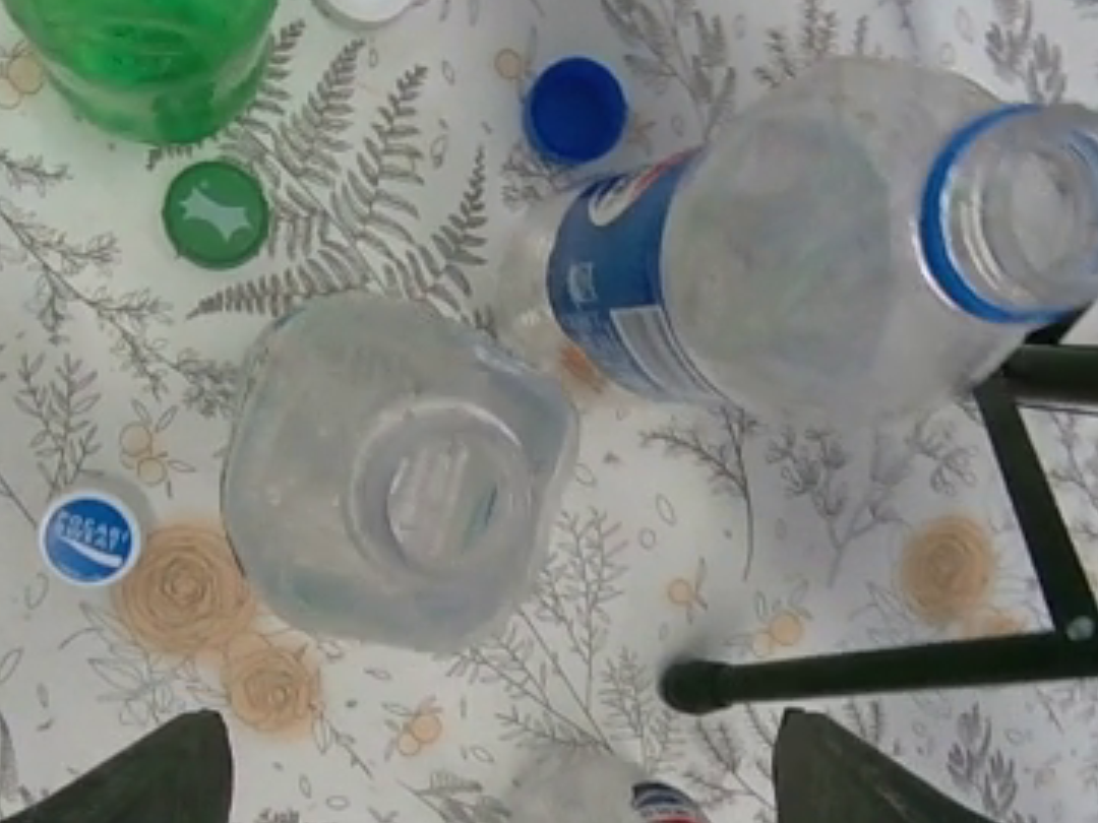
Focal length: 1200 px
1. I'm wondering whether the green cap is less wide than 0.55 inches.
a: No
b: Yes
a
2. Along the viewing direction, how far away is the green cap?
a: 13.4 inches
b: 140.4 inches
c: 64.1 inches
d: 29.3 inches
a
